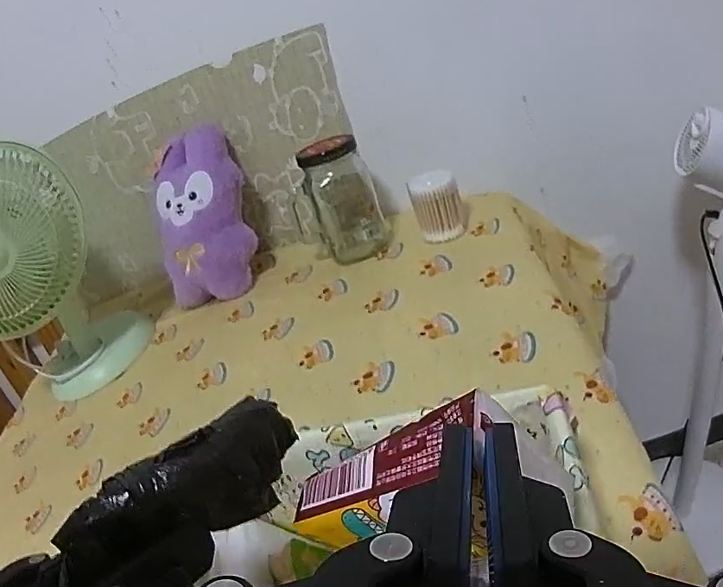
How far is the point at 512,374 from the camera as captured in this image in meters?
0.384

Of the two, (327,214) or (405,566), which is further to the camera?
(327,214)

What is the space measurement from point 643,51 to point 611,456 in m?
0.573

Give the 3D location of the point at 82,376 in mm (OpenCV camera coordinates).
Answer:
(-356, 99, 598)

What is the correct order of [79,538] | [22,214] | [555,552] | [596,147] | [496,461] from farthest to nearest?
[596,147] → [22,214] → [79,538] → [496,461] → [555,552]

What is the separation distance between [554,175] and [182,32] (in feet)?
1.791

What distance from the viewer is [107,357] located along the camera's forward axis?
0.615 metres

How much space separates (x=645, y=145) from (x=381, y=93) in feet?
1.243

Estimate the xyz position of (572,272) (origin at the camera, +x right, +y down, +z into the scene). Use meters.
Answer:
(0.292, -0.031, 0.702)

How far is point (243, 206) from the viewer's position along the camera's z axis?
0.732 m

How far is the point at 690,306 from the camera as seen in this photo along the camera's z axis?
78.3 cm

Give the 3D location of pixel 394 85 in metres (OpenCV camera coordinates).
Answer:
(0.034, -0.266, 0.645)

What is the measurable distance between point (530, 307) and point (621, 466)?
0.629ft

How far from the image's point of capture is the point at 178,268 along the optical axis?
25.94 inches

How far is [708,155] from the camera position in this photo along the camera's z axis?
48.2 cm

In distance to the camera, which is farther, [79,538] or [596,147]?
[596,147]

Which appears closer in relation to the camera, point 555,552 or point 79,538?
point 555,552

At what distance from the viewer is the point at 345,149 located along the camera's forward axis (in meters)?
0.579

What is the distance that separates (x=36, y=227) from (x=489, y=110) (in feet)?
1.845

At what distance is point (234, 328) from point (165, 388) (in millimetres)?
107

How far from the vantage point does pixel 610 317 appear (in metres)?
0.801

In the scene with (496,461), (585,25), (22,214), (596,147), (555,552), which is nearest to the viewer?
(555,552)

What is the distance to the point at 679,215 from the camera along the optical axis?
706mm
